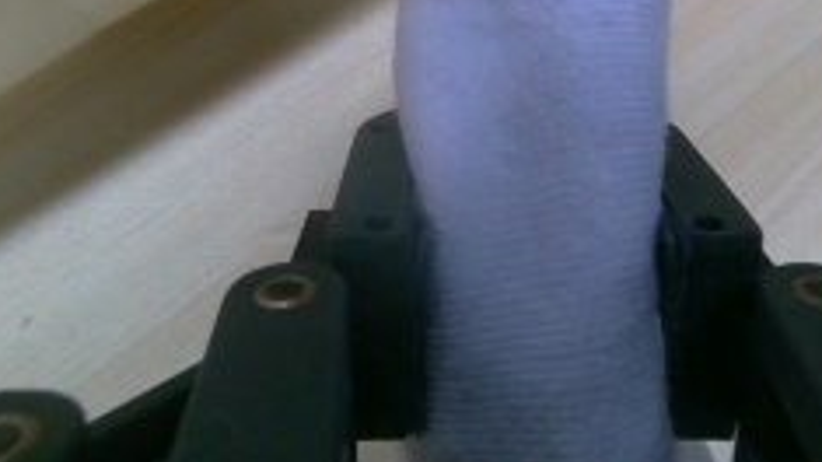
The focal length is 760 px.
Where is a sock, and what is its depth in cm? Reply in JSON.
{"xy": [547, 460], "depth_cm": 7.9}
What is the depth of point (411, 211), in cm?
8.2
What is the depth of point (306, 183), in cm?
15.6
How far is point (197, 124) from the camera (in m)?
0.15
